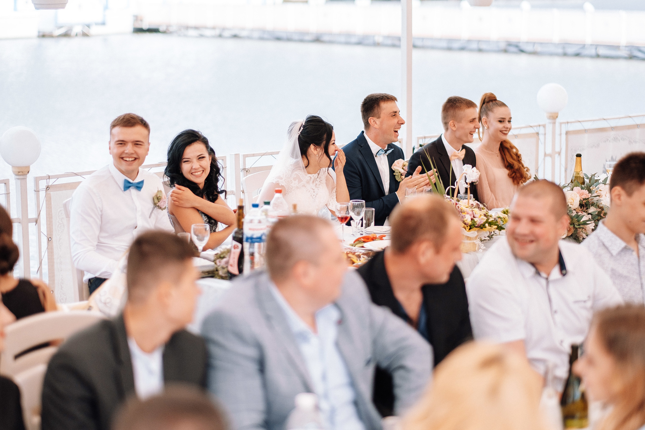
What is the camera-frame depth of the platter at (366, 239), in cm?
645.9
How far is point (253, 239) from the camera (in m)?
6.029
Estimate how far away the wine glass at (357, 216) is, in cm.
713.6
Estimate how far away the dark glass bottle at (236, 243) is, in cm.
612.3
